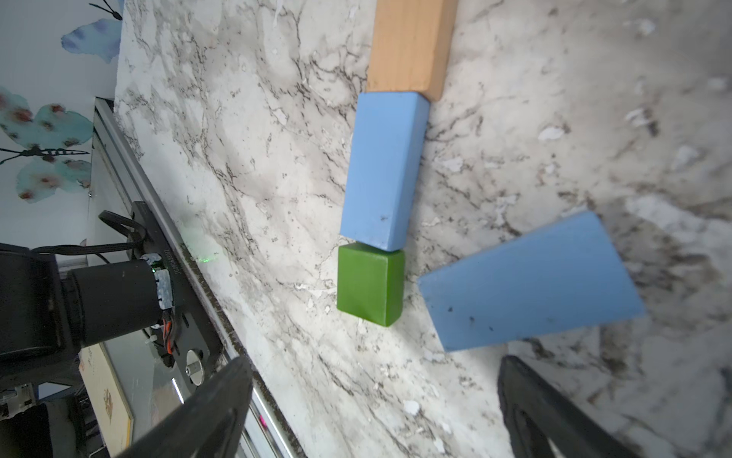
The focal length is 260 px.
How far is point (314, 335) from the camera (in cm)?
16.2
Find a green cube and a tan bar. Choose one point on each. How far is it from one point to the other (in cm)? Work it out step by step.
Green cube: at (371, 283), depth ~ 11.6 cm
Tan bar: at (411, 44), depth ~ 9.8 cm
Difference across the image ~ 9.0 cm
Depth difference = 11.6 - 9.8 = 1.8 cm
Distance = sqrt(difference across the image**2 + depth difference**2) = sqrt(9.0**2 + 1.8**2) = 9.2 cm
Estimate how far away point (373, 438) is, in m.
0.142
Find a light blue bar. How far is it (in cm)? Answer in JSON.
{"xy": [386, 171], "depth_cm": 10.8}
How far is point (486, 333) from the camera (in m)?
0.091
